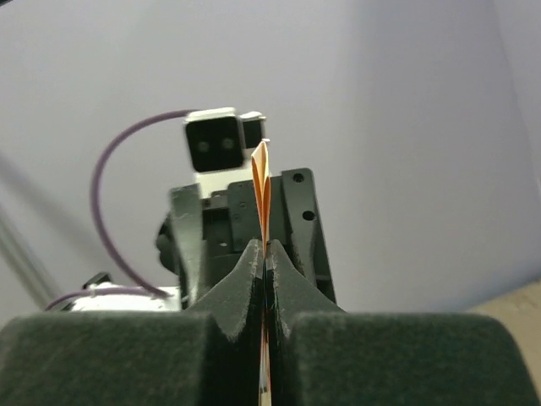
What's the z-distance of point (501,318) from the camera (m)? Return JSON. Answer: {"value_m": 0.718}
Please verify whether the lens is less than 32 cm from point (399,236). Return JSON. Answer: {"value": false}
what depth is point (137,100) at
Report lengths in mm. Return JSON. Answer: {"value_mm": 695}
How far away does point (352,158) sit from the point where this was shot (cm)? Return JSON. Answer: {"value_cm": 73.0}
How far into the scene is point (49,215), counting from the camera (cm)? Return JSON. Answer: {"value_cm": 75.8}
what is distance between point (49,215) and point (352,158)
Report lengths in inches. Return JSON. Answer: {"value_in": 25.0}
